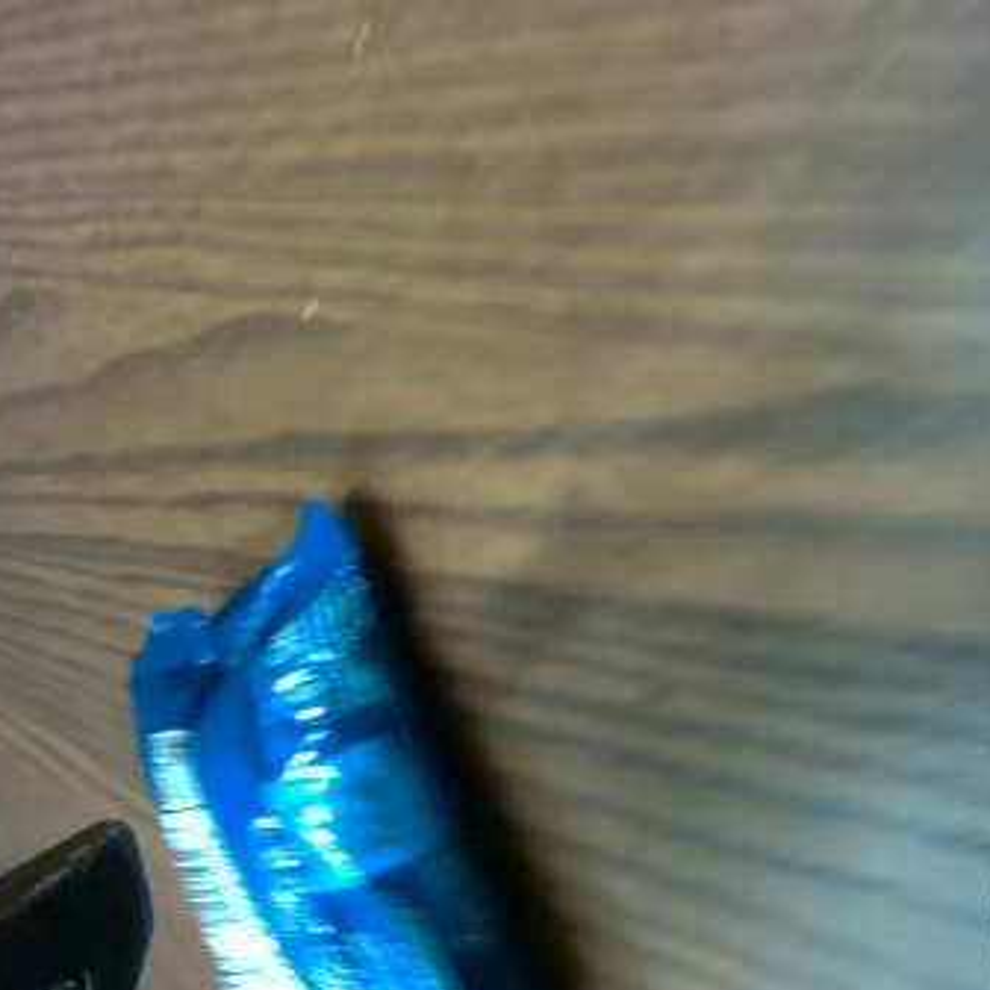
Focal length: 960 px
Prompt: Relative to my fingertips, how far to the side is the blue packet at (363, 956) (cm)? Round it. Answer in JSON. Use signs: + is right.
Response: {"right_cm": -3}

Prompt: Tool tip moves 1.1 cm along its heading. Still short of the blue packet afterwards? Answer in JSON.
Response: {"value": true}

